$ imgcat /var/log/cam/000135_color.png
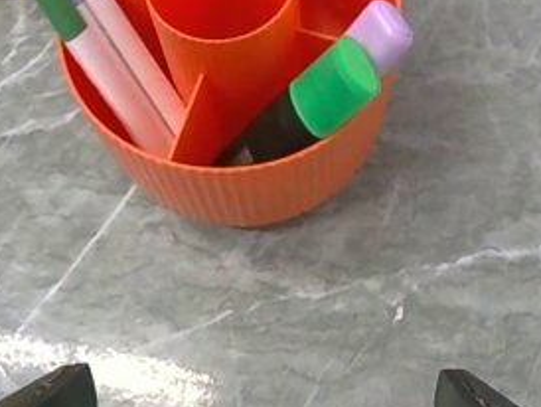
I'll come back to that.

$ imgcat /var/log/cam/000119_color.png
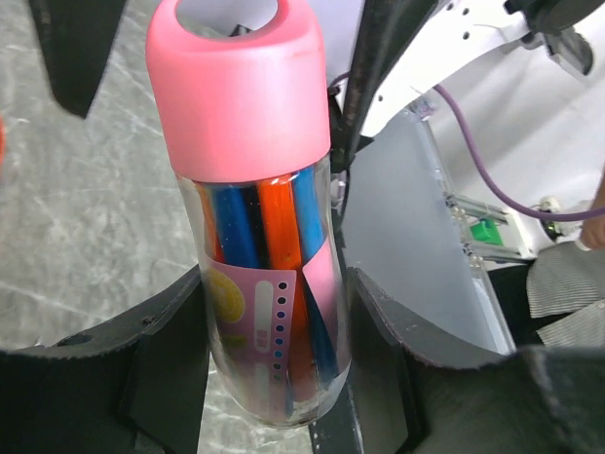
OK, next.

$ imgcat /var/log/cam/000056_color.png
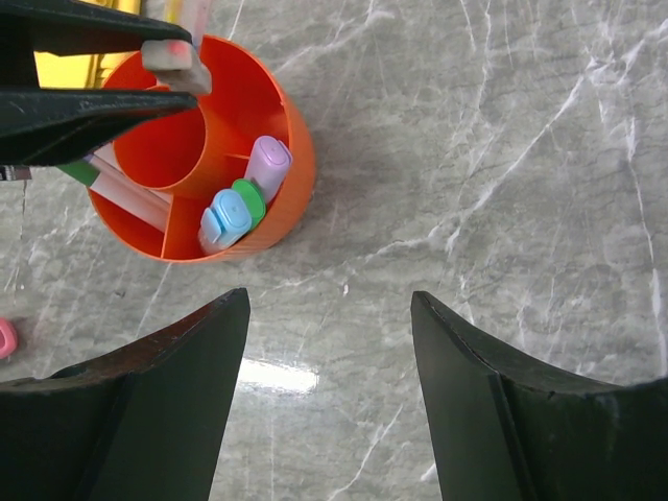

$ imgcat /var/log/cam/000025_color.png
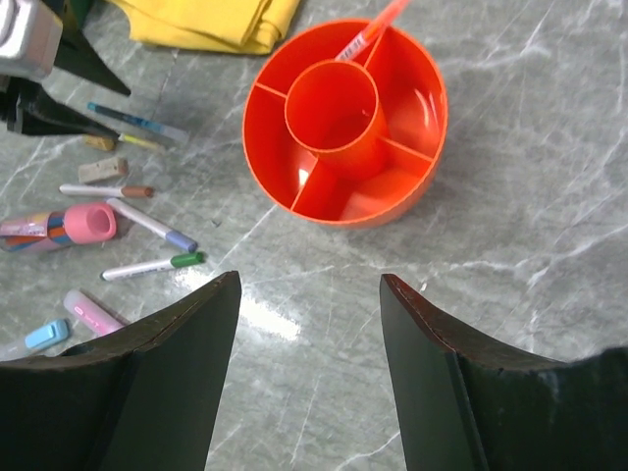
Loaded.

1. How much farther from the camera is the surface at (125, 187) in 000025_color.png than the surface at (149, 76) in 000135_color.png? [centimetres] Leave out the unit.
5.8
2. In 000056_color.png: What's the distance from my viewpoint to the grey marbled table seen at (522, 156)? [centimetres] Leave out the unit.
30.8
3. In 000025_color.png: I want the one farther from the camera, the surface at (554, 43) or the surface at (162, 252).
surface at (162, 252)
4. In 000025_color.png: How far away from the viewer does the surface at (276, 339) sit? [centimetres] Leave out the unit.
37.1
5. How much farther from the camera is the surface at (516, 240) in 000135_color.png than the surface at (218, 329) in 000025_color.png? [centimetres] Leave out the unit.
26.8
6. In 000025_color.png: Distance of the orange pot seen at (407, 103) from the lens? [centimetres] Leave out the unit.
33.2
